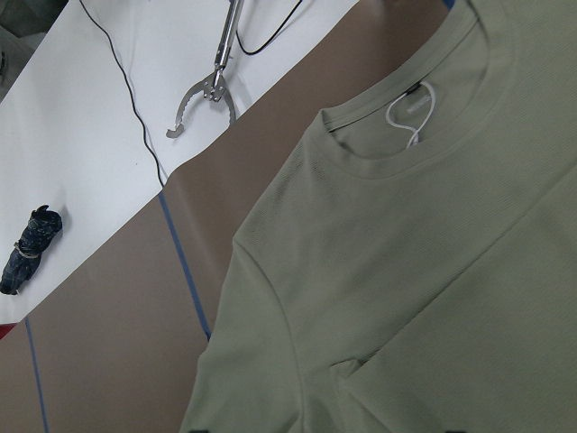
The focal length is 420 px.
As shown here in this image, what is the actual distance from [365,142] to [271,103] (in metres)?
0.13

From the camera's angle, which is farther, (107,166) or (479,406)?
(107,166)

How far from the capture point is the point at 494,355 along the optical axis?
1.049 ft

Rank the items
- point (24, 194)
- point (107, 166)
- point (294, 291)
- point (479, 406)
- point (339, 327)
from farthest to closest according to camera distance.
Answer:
1. point (24, 194)
2. point (107, 166)
3. point (294, 291)
4. point (339, 327)
5. point (479, 406)

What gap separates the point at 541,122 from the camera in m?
0.32

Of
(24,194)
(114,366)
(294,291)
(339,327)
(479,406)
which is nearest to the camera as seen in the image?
(479,406)

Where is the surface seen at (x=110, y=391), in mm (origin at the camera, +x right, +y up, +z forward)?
(-250, -247, 582)

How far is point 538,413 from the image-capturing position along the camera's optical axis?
298 millimetres

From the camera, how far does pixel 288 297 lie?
0.43m

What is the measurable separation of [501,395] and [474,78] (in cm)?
25.4

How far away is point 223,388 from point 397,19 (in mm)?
424

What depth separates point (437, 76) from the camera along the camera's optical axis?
0.37 meters

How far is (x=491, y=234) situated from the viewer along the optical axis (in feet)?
1.08

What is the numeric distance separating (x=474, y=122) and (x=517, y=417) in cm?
23.0

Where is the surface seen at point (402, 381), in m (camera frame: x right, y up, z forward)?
(0.096, -0.142, 0.356)

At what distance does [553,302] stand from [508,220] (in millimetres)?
67

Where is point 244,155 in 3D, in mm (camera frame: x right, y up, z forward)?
(-52, 69, 483)

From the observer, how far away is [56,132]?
3.105 feet

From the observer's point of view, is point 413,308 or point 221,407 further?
point 221,407

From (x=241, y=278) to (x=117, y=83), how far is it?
57.0 centimetres

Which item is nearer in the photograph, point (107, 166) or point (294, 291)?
point (294, 291)

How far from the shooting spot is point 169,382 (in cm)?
51.9

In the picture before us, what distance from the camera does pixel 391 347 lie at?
14.36 inches
